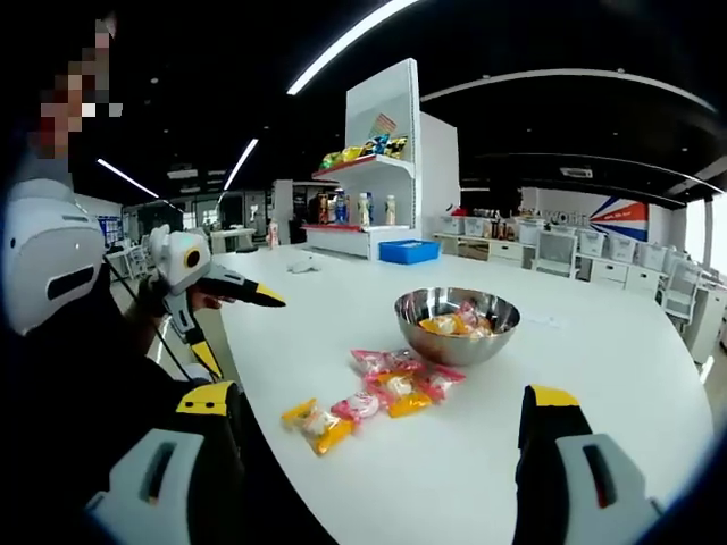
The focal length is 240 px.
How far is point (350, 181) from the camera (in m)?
1.582
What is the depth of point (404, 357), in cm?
34.7
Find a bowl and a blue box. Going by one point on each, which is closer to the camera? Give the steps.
Bowl: pixel (457, 324), depth ≈ 35.6 cm
Blue box: pixel (409, 251), depth ≈ 108.0 cm
Compare the depths: 35.6 < 108.0
Closer to the camera: bowl
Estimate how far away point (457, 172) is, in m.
3.467
